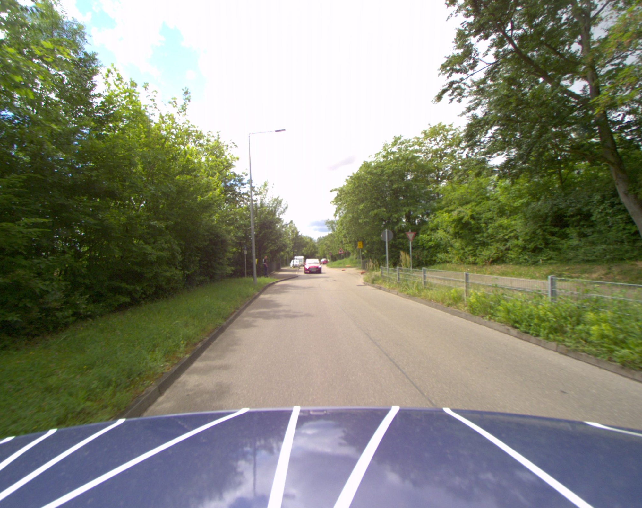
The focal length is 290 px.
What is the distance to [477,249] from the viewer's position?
1920cm

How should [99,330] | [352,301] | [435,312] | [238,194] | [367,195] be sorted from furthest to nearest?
[367,195]
[238,194]
[352,301]
[435,312]
[99,330]

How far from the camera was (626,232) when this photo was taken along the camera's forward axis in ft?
40.2

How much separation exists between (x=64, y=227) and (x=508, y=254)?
19.5 m

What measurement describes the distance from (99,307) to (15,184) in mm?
3503

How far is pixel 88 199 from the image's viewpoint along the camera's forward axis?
19.6ft

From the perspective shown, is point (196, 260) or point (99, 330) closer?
point (99, 330)

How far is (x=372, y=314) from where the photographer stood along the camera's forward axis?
8.45 meters

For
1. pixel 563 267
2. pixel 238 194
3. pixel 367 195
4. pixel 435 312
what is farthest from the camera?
pixel 367 195

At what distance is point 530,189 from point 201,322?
728 inches

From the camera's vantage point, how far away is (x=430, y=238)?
2455 cm

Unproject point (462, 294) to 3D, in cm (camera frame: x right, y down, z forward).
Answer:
(381, 113, 831)

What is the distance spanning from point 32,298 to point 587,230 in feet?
61.3

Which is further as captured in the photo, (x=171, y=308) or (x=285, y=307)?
(x=285, y=307)

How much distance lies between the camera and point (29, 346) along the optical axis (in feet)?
15.8

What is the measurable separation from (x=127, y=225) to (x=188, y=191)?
3.88 m

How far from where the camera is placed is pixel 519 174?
15.2m

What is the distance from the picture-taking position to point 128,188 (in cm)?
694

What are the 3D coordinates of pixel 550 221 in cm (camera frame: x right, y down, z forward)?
(1076, -151, 1485)

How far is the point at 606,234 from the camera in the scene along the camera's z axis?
12562mm

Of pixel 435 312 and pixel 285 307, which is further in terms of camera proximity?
pixel 285 307

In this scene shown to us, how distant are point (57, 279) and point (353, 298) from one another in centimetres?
928

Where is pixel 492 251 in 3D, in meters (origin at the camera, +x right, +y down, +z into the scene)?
(9.79, -0.13, 17.73)
